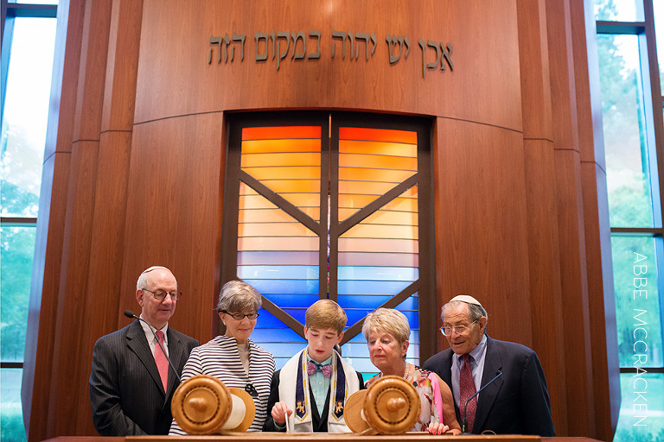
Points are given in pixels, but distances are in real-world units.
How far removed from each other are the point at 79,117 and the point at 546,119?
11.7 feet

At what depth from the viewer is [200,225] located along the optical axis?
4.20m

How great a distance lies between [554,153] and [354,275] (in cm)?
183

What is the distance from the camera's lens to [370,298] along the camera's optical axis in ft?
14.1

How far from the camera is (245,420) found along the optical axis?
6.64 feet

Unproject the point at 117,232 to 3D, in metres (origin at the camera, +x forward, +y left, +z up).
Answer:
(4.33, 1.54, -0.08)

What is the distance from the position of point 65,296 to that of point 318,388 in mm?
2637

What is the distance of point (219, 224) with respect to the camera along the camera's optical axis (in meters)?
4.24

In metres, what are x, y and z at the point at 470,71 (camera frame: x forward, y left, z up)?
(4.49, -1.03, 1.11)

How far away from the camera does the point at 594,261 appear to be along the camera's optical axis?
15.4 feet

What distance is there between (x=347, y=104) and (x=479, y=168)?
41.8 inches

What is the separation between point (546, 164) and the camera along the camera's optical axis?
14.8 ft

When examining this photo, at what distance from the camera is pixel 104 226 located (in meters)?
4.34

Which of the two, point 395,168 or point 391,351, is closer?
point 391,351

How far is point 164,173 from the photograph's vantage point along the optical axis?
433 centimetres

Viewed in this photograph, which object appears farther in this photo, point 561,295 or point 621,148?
point 621,148

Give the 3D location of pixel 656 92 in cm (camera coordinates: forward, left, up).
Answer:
(615, -329, 130)

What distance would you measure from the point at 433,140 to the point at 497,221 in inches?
29.4

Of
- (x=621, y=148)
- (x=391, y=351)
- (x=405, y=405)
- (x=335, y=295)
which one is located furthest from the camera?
(x=621, y=148)

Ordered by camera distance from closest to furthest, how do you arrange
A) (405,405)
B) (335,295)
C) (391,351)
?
(405,405)
(391,351)
(335,295)

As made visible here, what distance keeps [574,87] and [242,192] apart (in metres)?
2.77

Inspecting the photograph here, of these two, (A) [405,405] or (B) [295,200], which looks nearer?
(A) [405,405]

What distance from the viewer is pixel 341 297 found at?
428 centimetres
